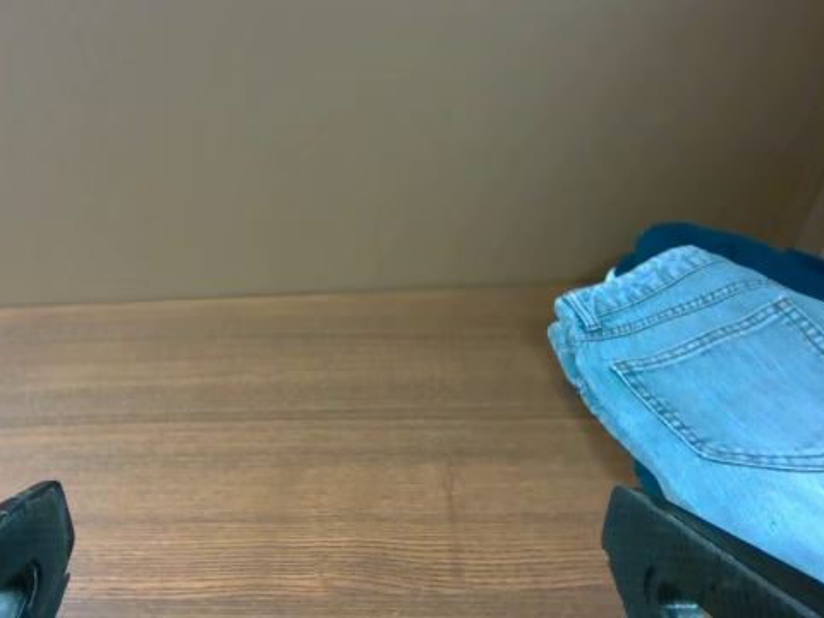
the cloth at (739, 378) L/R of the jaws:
Right.
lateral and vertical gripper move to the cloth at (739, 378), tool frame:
Right: 26.6 cm / down: 13.1 cm.
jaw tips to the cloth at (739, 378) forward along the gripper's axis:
25.6 cm.
